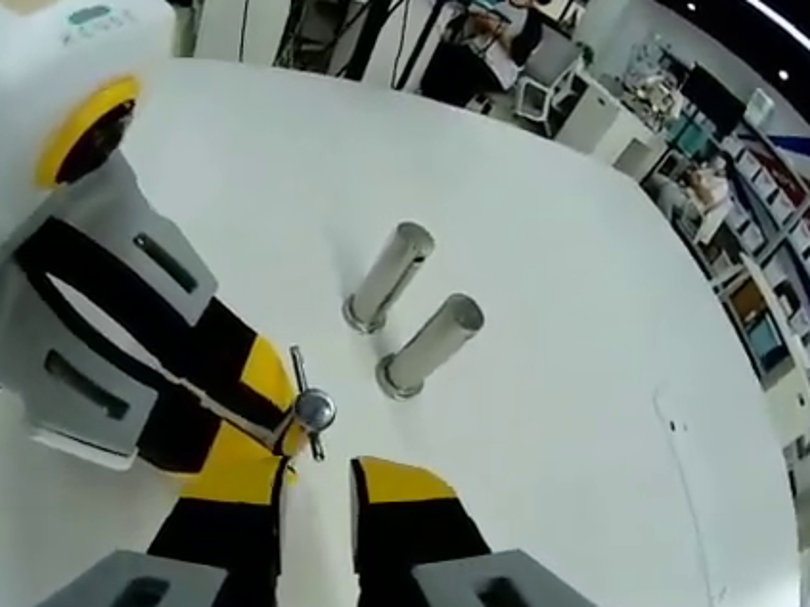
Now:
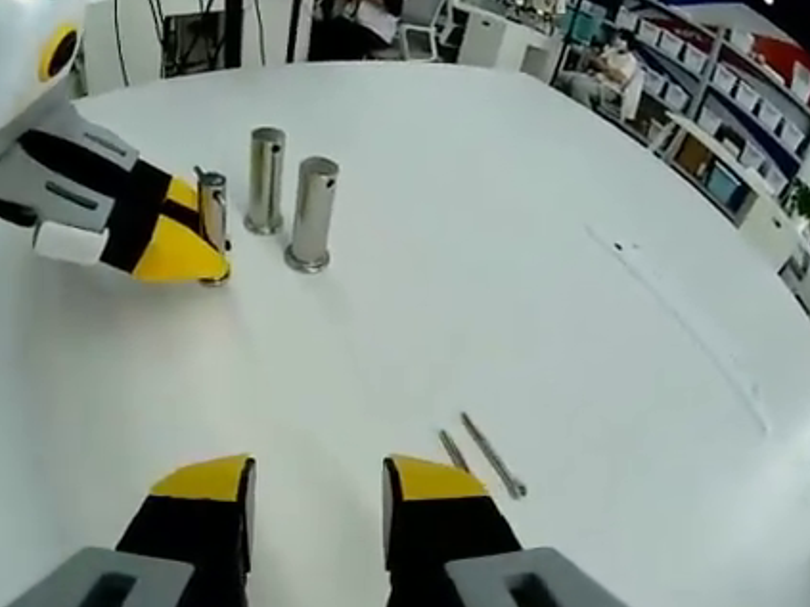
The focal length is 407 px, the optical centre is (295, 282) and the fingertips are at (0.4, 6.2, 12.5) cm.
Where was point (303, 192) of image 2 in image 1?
[436, 332]
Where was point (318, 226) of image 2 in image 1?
[431, 364]
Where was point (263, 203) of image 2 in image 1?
[375, 299]
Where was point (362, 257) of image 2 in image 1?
[453, 392]
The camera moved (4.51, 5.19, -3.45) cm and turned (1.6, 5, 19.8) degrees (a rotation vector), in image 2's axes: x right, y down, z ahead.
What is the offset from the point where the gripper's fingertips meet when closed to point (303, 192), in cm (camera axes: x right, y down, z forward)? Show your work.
In image 1: (436, 332)
Lens distortion: small
Without the rotation = (436, 332) rotated by (-1.6, -5, -19.8) degrees = (408, 298)
Disparity in y = 298 - 192 = 106 px
Pixels from centre = 298 - 282 = 16 px
Depth = (focal length * move down - pixels from centre * move ahead) / disparity = (407 * 5.19 - 16 * (-3.45)) / 106 = (2112.33 - (-55.2)) / 106 = 2167.53 / 106 = 20.4 cm
Right of the camera = (x - centre x) * depth / focal length = (303 - 295) * 20.4 / 407 = 0.4 cm
Down from the camera = (y - centre y) * depth / focal length = (192 - 282) * 20.4 / 407 = -4.5 cm
From the fingertips = (right, down, depth) - fingertips = (0.4, -4.5, 20.4) - (0.4, 6.2, 12.5) = (0.0, -10.7, 7.9) cm
Is that point where the fingertips would close? no
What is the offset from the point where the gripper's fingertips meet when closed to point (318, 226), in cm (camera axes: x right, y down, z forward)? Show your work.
In image 1: (431, 364)
Lens distortion: small
Without the rotation = (431, 364) rotated by (-1.6, -5, -19.8) degrees = (415, 329)
Disparity in y = 329 - 226 = 103 px
Pixels from centre = 329 - 282 = 47 px
Depth = (focal length * move down - pixels from centre * move ahead) / disparity = (407 * 5.19 - 47 * (-3.45)) / 103 = (2112.33 - (-162.15)) / 103 = 2274.48 / 103 = 22.1 cm
Right of the camera = (x - centre x) * depth / focal length = (318 - 295) * 22.1 / 407 = 1.2 cm
Down from the camera = (y - centre y) * depth / focal length = (226 - 282) * 22.1 / 407 = -3.0 cm
From the fingertips = (right, down, depth) - fingertips = (1.2, -3.0, 22.1) - (0.4, 6.2, 12.5) = (0.8, -9.2, 9.6) cm
Is that point where the fingertips would close? no
